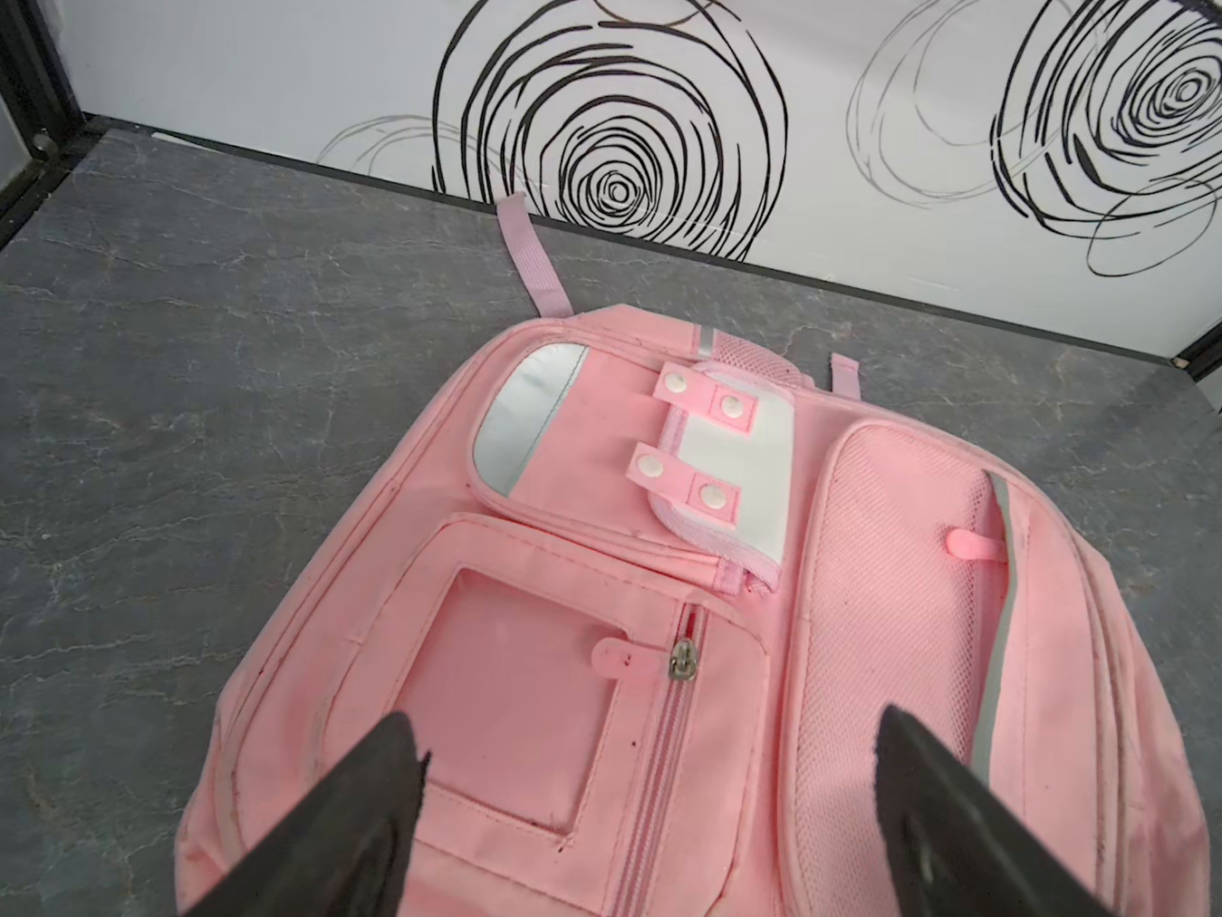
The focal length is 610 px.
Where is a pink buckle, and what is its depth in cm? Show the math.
Pixel: (659, 469)
Edges: (631, 460), (737, 512)
Span in the image = √((737 − 631)² + (512 − 460)²) = 118 px
True span ≈ 5.5 cm
Distance = focal length × true span / span in the image = 610 × 5.5 / 118 = 28.4 cm
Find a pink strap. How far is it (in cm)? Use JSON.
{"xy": [526, 251], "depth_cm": 50.1}
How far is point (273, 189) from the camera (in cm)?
45.9
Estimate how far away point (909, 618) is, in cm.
27.5
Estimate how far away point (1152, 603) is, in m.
0.484
